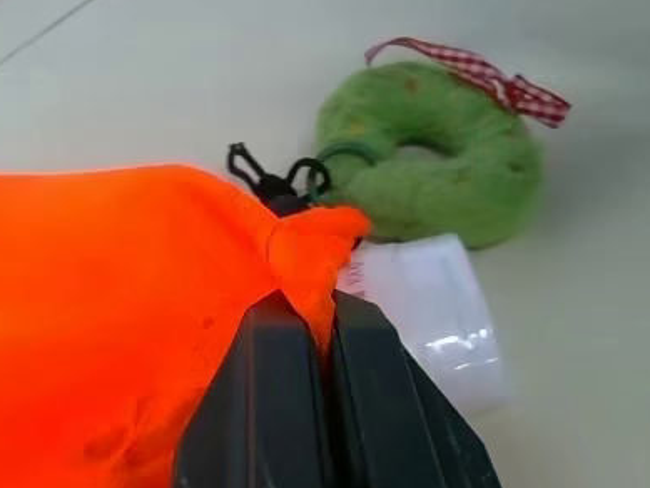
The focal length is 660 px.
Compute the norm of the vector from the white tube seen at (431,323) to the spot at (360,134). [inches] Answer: 3.6 inches
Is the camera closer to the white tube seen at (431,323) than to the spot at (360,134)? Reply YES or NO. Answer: YES
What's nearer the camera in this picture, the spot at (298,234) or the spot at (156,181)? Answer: the spot at (298,234)
